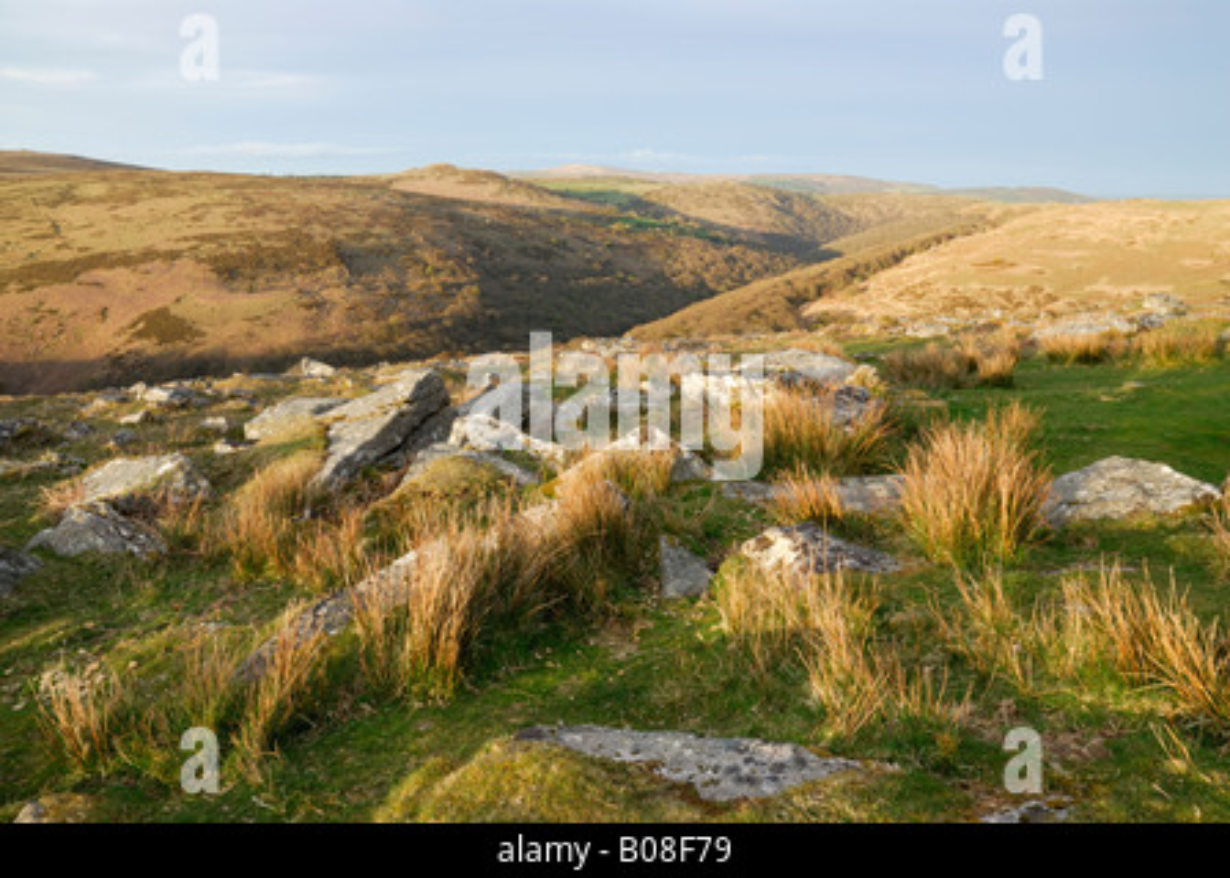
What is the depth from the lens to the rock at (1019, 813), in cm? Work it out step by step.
Edge pixels: (979, 817), (1070, 814)
Physical size parallel to the image plane ≈ 33.2 cm
Size in the image = √((1070 - 979)² + (817 - 814)²) = 91 px
Focal length ≈ 720 px
Depth = focal length × physical size / size in the image = 720 × 33.2 / 91 = 262.7 cm
